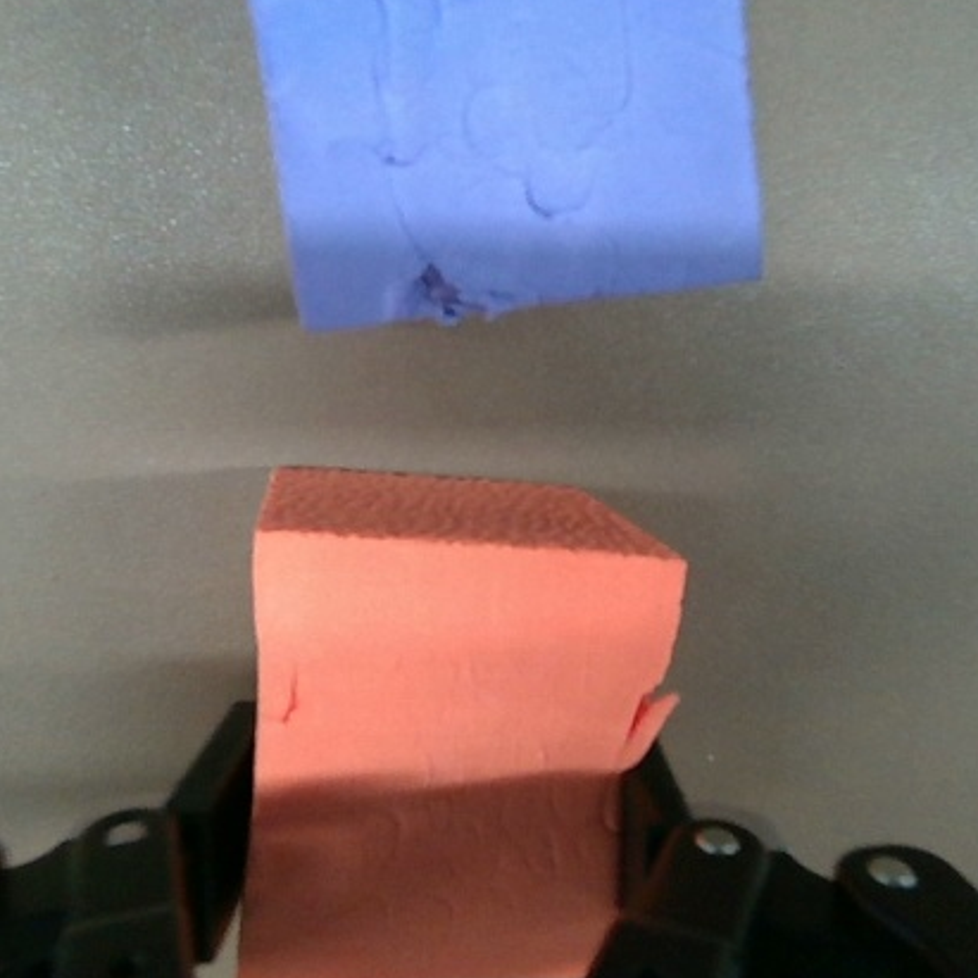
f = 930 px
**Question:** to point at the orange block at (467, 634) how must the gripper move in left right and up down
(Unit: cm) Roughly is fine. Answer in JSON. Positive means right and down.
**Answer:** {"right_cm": 1, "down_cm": -4}

